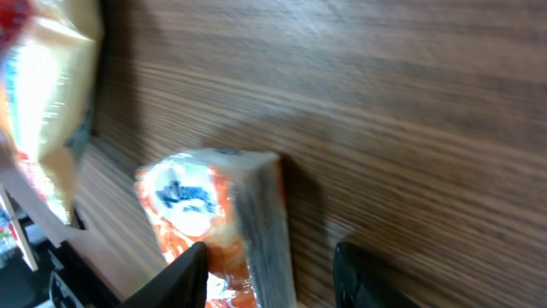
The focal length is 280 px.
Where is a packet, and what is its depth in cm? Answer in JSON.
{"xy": [209, 191], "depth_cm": 8.5}
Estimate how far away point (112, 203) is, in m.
0.213
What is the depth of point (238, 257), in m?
0.087
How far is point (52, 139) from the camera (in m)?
0.134
